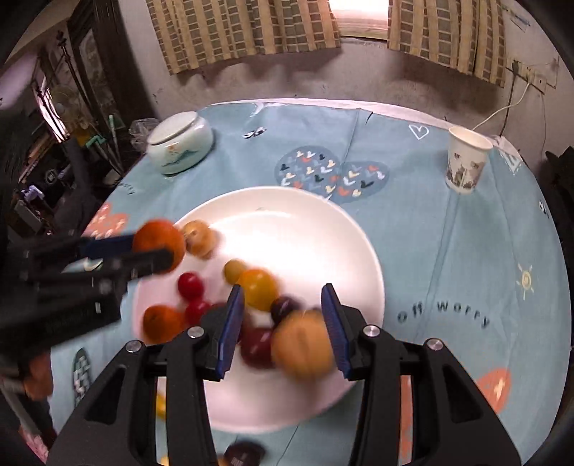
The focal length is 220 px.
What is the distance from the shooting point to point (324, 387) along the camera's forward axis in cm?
13.9

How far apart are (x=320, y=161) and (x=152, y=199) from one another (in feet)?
0.975

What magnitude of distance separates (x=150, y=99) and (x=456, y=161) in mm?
1694

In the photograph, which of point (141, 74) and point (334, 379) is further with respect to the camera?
point (141, 74)

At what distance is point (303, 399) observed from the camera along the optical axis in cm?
13.8

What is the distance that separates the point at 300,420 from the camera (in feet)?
0.378

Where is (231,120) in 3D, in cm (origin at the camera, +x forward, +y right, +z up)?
(45.6, -12.3, 26.6)

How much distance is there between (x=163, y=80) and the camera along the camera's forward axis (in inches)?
38.13

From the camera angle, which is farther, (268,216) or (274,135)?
(274,135)

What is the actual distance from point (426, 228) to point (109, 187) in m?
2.332

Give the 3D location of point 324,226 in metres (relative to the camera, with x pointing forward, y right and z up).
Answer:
(0.227, 0.042, 0.008)

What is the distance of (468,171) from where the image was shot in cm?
21.1

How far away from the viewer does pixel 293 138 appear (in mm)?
365

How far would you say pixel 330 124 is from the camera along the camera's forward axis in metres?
0.374

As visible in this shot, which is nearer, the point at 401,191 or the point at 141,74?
the point at 401,191

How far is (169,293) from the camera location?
225 millimetres

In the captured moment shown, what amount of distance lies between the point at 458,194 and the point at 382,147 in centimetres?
14.5
